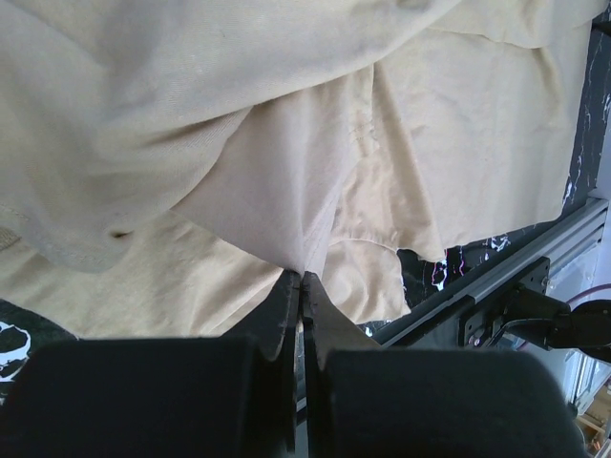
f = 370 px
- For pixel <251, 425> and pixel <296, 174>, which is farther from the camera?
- pixel <296, 174>
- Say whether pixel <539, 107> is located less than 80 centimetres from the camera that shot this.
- yes
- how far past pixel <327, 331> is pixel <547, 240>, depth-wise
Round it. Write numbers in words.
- forty-four centimetres
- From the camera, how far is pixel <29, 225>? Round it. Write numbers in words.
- seventeen centimetres
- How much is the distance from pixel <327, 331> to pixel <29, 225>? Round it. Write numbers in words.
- sixteen centimetres
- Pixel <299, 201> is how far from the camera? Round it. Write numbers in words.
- eighteen centimetres
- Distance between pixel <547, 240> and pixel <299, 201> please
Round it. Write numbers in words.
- forty-nine centimetres
